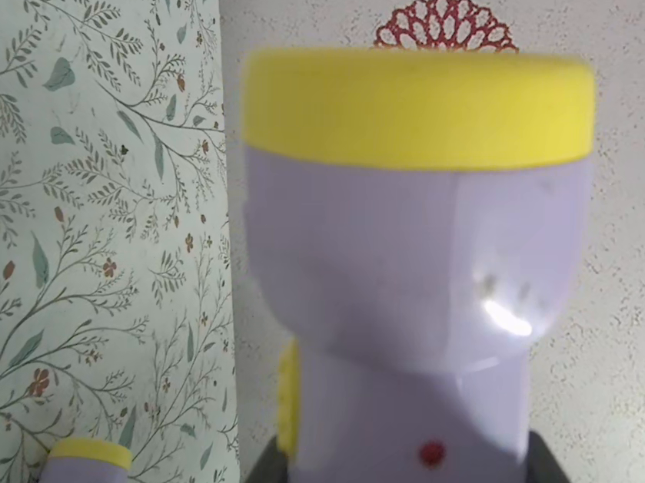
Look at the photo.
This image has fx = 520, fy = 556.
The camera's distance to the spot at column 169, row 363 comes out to 48.6 centimeters.
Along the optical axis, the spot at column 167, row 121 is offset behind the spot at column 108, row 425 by 8.3 centimeters.
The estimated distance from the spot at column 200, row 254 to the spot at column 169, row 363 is 10.3 centimeters.
